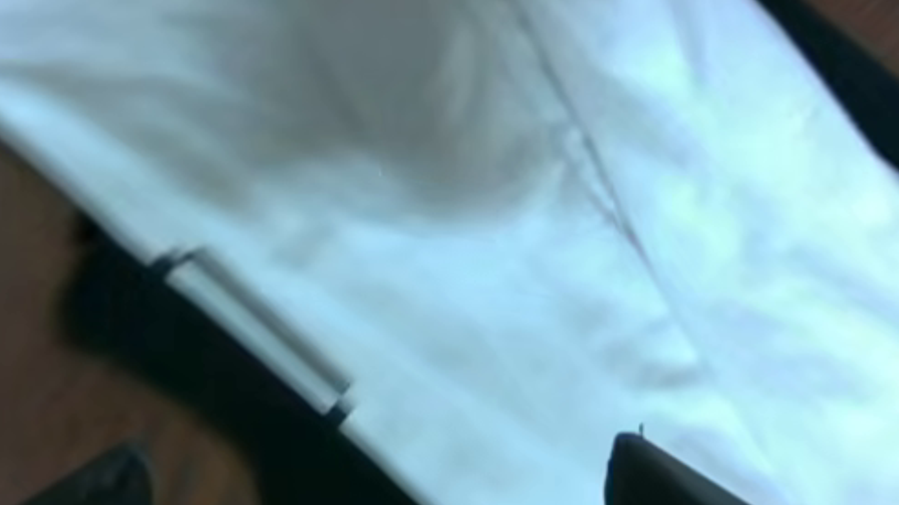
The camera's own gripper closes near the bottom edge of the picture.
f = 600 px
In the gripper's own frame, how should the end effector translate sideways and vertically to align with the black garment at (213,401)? left: 66 mm, down: 79 mm
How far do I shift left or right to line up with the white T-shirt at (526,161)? right: 53 mm
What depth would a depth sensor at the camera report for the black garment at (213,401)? 242 mm
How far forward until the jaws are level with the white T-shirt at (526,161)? 133 mm
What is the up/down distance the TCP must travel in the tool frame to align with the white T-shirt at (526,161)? up: 19 mm
